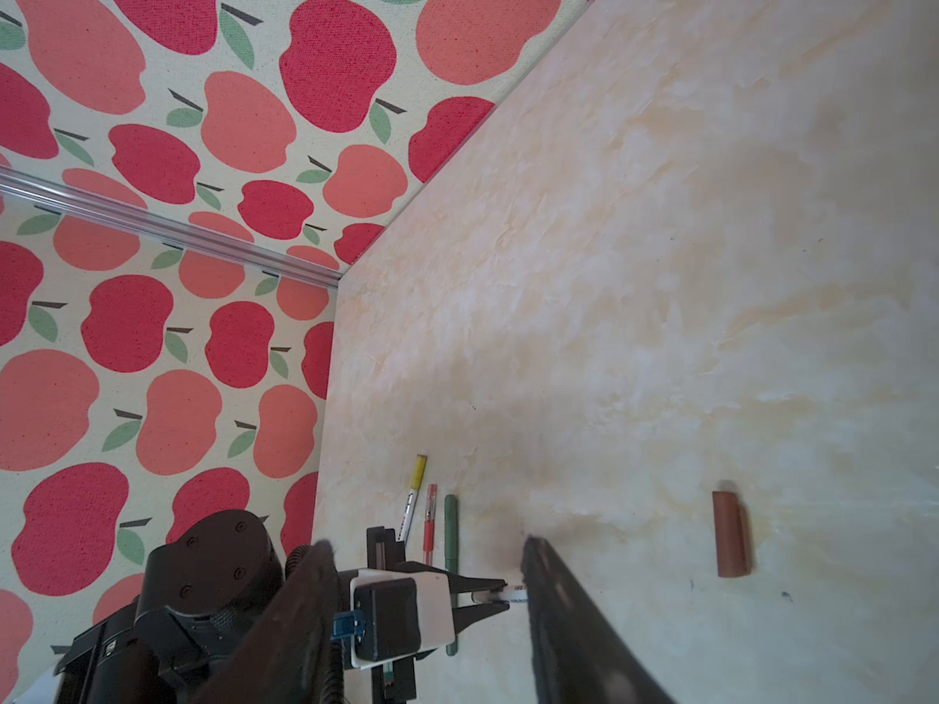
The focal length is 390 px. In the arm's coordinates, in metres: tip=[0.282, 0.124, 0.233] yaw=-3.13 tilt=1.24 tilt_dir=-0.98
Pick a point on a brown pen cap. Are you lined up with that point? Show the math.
Brown pen cap: at (730, 534)
Going straight down, the gripper lands at: (784, 543)
Error right in the picture ≈ -0.020 m
Error up in the picture ≈ 0.004 m
Picture right, in the arm's axes = (cos(yaw), sin(yaw)) = (cos(-3.13), sin(-3.13)) = (-1.000, -0.012)
Picture up, in the arm's axes = (-sin(yaw), cos(yaw)) = (0.012, -1.000)
Move = error right × picture right + error up × picture up = -0.020 × (-1.000, -0.012) + 0.004 × (0.012, -1.000) = (0.020, -0.004) m
Target = tip + move = (0.282, 0.124) + (0.020, -0.004) = (0.302, 0.120) m
Distance to move = √(0.020² + (-0.004)²) = 0.02040 m
Lined up (within 0.02 m)? 0.02040 ≥ 0.02, so no
